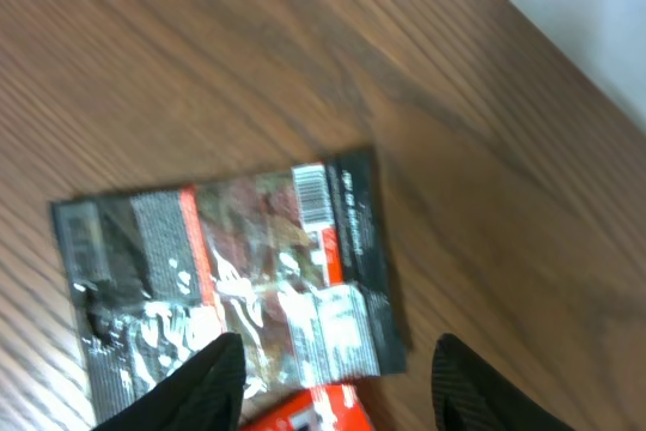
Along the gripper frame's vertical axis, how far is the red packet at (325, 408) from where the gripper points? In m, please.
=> 0.101 meters down
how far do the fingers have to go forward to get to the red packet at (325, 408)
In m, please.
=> 0.062 meters
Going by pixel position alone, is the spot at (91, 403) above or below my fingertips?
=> below
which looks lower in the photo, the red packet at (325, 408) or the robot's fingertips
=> the red packet at (325, 408)
